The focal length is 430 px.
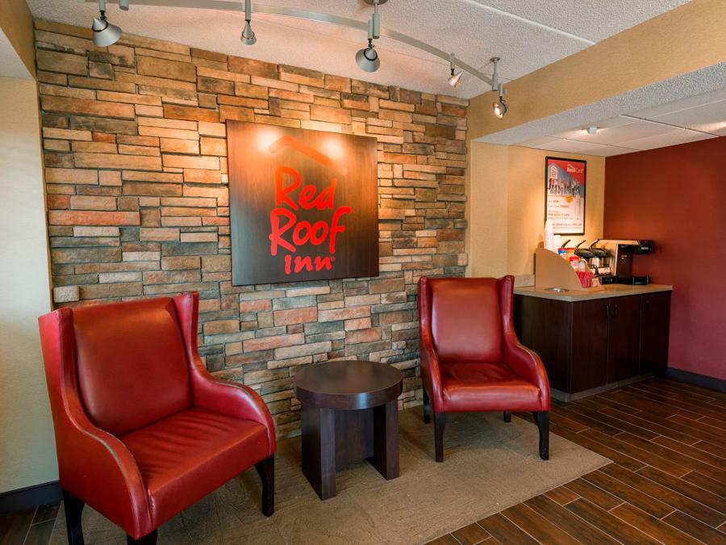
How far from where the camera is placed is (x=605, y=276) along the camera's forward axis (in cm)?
432

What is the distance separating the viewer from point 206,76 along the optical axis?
2576 millimetres

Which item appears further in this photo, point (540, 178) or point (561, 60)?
point (540, 178)

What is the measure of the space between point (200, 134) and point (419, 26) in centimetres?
141

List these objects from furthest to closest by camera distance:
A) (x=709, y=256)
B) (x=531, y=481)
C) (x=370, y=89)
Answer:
(x=709, y=256) → (x=370, y=89) → (x=531, y=481)

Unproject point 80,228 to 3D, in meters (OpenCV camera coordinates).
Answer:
(-1.53, -0.24, 2.31)

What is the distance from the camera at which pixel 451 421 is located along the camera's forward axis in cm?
318

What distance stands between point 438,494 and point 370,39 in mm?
2280

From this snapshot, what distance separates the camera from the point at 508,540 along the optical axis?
1.93 metres

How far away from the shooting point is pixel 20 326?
2146 millimetres

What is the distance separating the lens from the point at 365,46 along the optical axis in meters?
2.51

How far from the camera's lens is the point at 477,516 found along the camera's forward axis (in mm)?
2098

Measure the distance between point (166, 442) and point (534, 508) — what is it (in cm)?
180

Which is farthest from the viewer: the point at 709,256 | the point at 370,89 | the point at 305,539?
the point at 709,256

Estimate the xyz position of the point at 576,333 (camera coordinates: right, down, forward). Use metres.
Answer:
(1.72, 0.50, 3.45)

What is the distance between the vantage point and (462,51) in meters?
2.61

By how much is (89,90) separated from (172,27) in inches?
22.1

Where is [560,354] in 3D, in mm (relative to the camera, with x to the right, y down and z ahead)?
(1617, 668, 3504)

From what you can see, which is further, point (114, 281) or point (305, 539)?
point (114, 281)

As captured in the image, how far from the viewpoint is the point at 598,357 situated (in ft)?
11.9

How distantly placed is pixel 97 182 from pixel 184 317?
0.87m

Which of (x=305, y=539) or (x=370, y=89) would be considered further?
(x=370, y=89)

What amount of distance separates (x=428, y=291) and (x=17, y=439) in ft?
8.41
